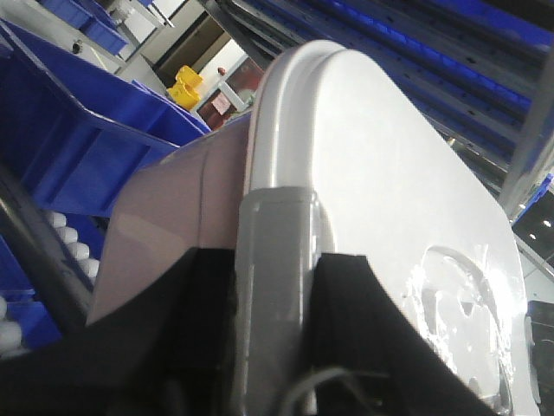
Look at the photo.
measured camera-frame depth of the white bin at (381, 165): 0.206m
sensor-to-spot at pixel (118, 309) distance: 0.087m
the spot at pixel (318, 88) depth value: 0.160m
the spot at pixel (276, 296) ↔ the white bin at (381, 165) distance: 0.123m
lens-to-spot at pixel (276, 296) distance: 0.101m
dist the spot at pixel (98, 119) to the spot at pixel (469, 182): 0.468m
